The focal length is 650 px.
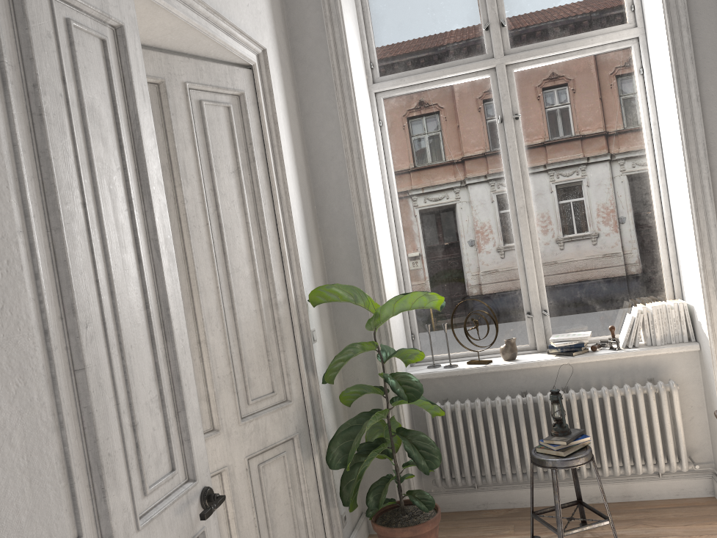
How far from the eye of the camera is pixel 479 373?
13.8 ft

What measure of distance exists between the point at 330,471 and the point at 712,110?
9.42 ft

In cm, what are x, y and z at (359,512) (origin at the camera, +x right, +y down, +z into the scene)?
(0, 153, 408)

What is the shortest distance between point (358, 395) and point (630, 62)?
106 inches

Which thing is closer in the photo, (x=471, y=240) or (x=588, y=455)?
(x=588, y=455)

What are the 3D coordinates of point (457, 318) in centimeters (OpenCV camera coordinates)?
(68, 34, 445)

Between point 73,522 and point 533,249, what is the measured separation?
3308 millimetres

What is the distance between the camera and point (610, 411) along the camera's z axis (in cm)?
386

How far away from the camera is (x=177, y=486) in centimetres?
219

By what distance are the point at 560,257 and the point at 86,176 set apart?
3.16 metres

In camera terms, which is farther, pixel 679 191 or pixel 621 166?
pixel 621 166

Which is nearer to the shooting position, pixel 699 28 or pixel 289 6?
pixel 699 28

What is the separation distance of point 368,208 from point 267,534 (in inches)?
76.2

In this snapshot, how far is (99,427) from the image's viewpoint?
1820 millimetres

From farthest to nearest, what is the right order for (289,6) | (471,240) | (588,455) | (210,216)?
(471,240) > (289,6) > (588,455) > (210,216)

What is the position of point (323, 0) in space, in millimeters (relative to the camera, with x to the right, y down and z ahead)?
(-215, -1639, 3979)

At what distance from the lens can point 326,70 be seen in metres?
4.04

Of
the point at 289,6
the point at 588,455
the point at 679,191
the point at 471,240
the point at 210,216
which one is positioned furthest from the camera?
the point at 471,240

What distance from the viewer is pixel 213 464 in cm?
291

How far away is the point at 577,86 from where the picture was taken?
13.7ft

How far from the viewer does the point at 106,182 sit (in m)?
2.06

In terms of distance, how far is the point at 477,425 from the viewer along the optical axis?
4221mm

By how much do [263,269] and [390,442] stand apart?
132cm
